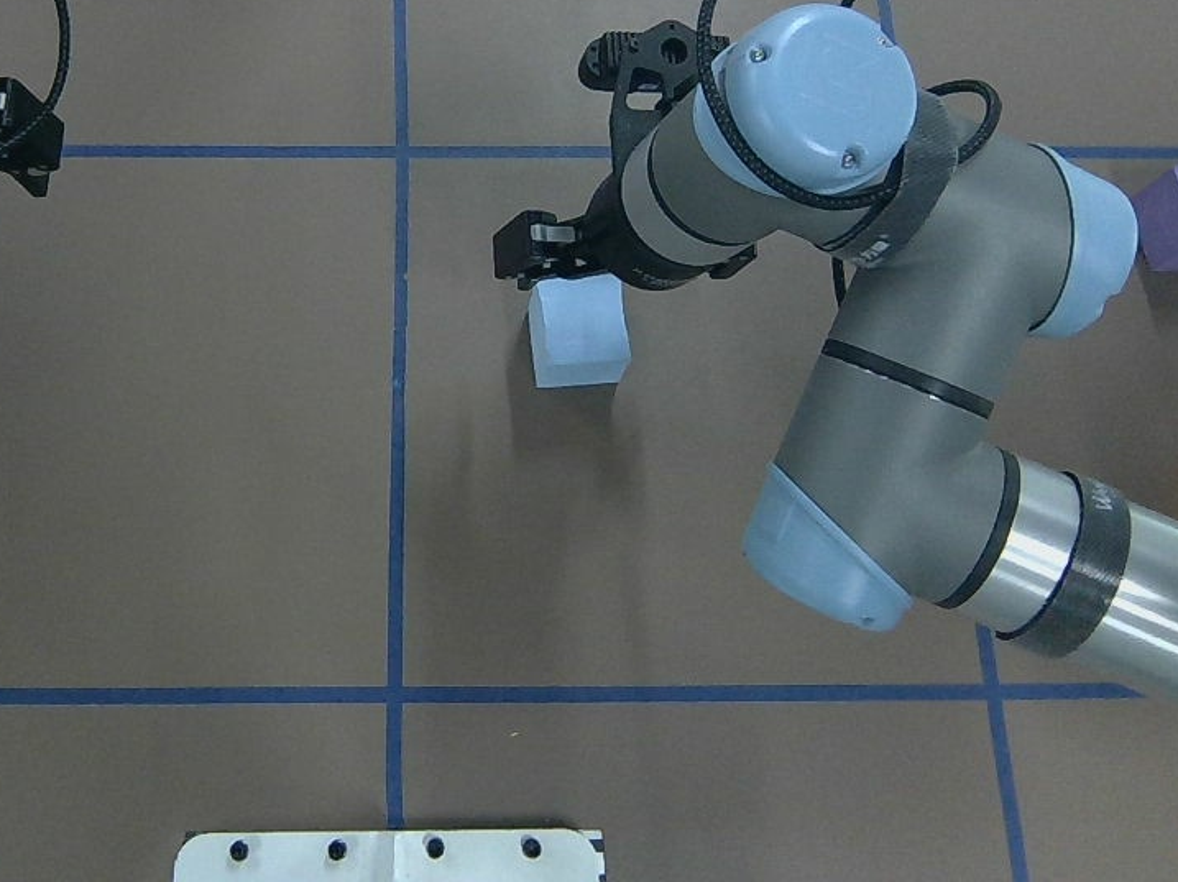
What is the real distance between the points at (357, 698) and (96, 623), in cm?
18.2
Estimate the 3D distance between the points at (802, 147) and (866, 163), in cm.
2.8
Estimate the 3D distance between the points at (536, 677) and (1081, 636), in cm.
36.7
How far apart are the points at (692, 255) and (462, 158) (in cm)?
35.5
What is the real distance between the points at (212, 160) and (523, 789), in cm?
50.4
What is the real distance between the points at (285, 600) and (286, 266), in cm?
24.3
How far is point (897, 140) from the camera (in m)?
0.449
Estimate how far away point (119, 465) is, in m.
0.809
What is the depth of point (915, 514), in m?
0.480
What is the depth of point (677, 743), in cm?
75.4
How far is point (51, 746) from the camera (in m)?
0.742
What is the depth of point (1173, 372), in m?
0.846
